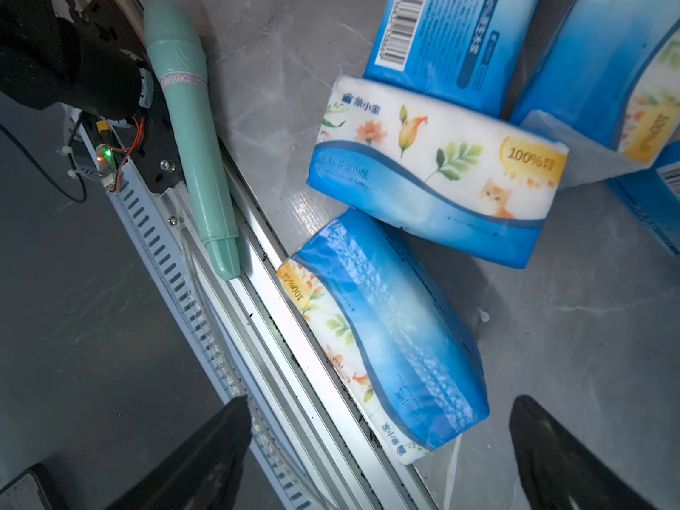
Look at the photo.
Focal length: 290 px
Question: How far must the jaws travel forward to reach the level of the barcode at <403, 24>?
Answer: ~5.8 inches.

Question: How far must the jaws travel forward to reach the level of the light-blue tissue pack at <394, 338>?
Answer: ~2.4 inches.

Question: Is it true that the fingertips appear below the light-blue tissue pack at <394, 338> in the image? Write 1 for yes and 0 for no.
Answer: 1.

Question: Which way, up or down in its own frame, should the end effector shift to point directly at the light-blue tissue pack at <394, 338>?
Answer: Down.

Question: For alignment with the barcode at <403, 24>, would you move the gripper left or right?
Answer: Right.

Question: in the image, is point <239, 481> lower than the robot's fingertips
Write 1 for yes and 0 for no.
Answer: 1.

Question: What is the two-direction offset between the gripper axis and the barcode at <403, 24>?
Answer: 0.4 inches to the right / 4.9 inches up.

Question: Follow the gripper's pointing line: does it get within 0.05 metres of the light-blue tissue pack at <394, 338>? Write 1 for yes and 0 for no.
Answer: 1

